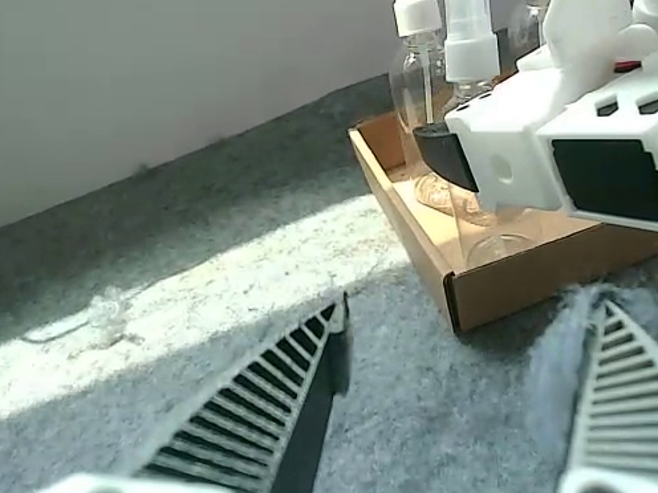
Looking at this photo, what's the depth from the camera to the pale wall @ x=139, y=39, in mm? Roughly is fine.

431

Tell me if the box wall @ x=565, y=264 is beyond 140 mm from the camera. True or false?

True.

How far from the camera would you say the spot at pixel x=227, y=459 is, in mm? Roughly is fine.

92

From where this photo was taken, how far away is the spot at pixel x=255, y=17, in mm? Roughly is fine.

445

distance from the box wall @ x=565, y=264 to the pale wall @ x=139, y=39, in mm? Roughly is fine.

329

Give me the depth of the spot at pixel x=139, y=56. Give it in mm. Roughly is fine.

438

